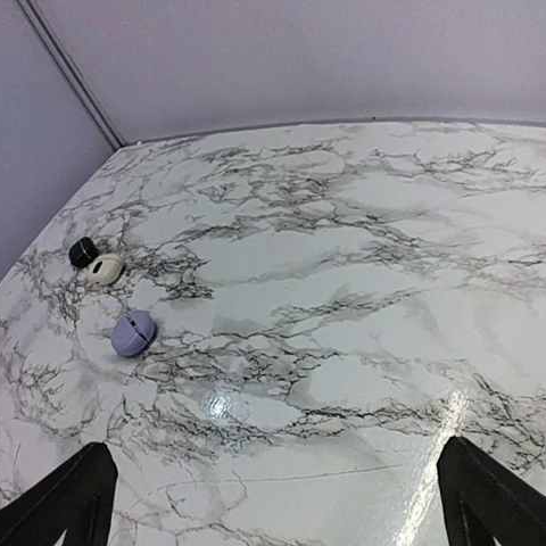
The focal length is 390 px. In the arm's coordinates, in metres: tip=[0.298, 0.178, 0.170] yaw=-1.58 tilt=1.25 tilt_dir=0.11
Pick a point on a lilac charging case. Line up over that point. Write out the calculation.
Lilac charging case: at (133, 332)
Spot straight below the gripper: (371, 525)
Gap right in the picture ≈ -0.204 m
Gap up in the picture ≈ 0.188 m
Picture right, in the arm's axes = (cos(yaw), sin(yaw)) = (cos(-1.58), sin(-1.58)) = (-0.009, -1.000)
Picture up, in the arm's axes = (-sin(yaw), cos(yaw)) = (1.000, -0.009)
Move = gap right · picture right + gap up · picture up = -0.204 · (-0.009, -1.000) + 0.188 · (1.000, -0.009) = (0.190, 0.202) m
Target = tip + move = (0.298, 0.178) + (0.190, 0.202) = (0.488, 0.380) m
Length of the move = √(0.190² + 0.202²) = 0.277 m
Lined up before moving (within 0.02 m)? 0.277 ≥ 0.02, so no
